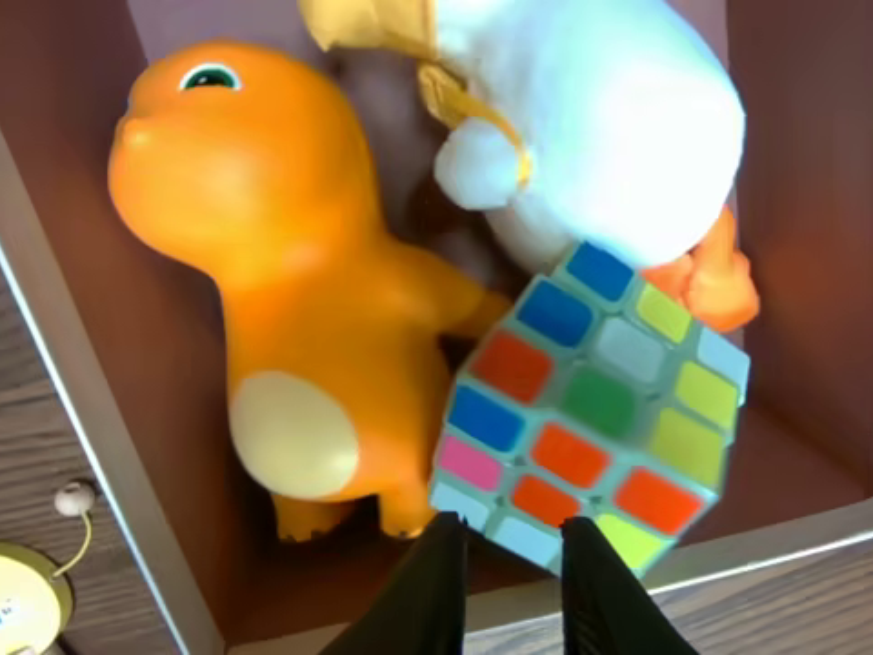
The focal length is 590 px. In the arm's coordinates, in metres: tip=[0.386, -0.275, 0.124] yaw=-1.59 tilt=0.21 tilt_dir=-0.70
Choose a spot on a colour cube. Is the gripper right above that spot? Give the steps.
Colour cube: pixel (590, 428)
Spot straight below the gripper: (489, 426)
Error right in the picture ≈ 0.022 m
Error up in the picture ≈ 0.001 m
Picture right, in the arm's axes = (cos(yaw), sin(yaw)) = (cos(-1.59), sin(-1.59)) = (-0.019, -1.000)
Picture up, in the arm's axes = (-sin(yaw), cos(yaw)) = (1.000, -0.019)
Move = error right · picture right + error up · picture up = 0.022 · (-0.019, -1.000) + 0.001 · (1.000, -0.019) = (0.001, -0.022) m
Goal = tip + move = (0.386, -0.275) + (0.001, -0.022) = (0.387, -0.297) m
Distance to move = √(0.001² + (-0.022)²) = 0.022 m
Lined up (within 0.02 m)? 0.022 ≥ 0.02, so no
